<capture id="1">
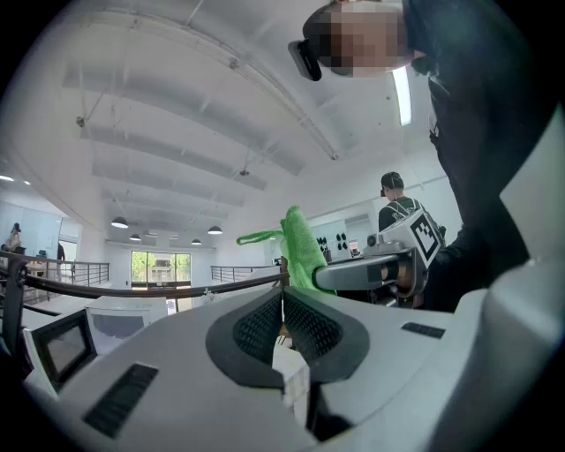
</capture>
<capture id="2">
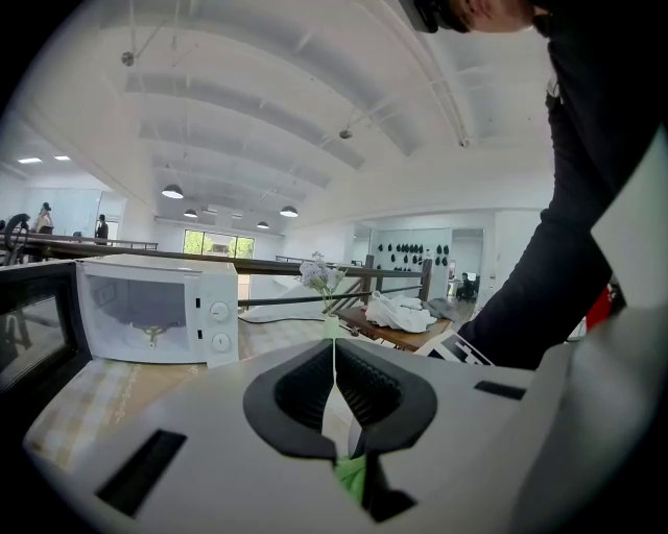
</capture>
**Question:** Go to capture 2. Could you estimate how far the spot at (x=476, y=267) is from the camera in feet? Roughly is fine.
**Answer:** The camera sees the spot at (x=476, y=267) at a depth of 11 ft.

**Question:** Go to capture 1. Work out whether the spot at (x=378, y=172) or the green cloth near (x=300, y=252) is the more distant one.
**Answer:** Of the spot at (x=378, y=172) and the green cloth near (x=300, y=252), the one with the larger depth is the spot at (x=378, y=172).

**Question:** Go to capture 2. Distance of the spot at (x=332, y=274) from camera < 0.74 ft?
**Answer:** Nope.

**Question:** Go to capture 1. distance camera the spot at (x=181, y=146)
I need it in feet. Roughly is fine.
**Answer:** The scene depth at the spot at (x=181, y=146) is 8 ft.

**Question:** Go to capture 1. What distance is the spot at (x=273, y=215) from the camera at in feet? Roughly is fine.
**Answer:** The spot at (x=273, y=215) appears at a camera distance of 13 ft.

